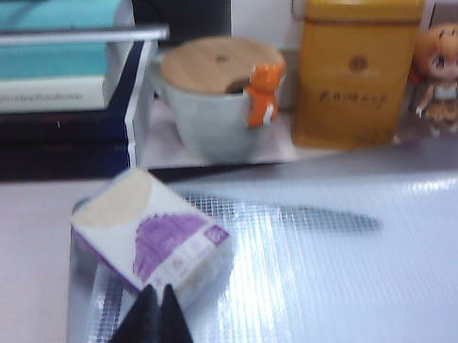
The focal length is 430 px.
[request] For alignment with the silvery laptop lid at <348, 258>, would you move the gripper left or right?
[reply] The answer is right.
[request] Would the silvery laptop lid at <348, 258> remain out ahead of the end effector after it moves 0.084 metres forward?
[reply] Yes
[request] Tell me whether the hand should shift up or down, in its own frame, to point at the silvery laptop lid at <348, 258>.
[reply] It's down in the gripper's frame.
